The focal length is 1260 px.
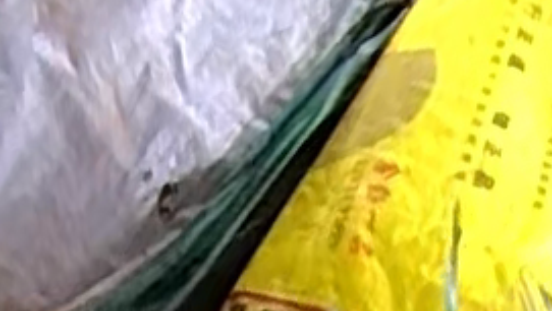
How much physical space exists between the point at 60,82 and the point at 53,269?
12.4cm

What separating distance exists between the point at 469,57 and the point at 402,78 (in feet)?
0.16

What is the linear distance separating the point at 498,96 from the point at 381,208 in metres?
0.13

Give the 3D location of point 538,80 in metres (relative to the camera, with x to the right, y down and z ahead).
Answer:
(0.183, -0.052, 0.874)

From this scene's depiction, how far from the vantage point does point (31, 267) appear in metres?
0.77

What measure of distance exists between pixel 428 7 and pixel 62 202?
12.52 inches

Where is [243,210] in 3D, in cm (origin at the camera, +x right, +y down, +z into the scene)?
(-2.1, 3.6, 82.3)

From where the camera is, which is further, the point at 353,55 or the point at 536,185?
the point at 353,55

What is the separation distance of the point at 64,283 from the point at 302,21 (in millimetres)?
288

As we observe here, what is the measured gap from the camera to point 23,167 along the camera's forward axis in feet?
2.64

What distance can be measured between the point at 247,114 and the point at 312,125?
47 millimetres

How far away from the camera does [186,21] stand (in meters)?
0.93

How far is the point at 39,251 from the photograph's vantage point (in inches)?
30.40

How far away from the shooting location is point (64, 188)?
2.668 feet

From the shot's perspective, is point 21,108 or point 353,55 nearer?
point 21,108

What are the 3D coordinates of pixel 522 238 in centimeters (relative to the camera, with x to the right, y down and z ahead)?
(15.4, 5.2, 79.0)

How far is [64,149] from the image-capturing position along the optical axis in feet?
2.67

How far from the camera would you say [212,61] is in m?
0.89

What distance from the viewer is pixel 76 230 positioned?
0.79 metres

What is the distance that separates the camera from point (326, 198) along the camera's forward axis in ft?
2.64

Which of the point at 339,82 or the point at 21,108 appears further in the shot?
the point at 339,82
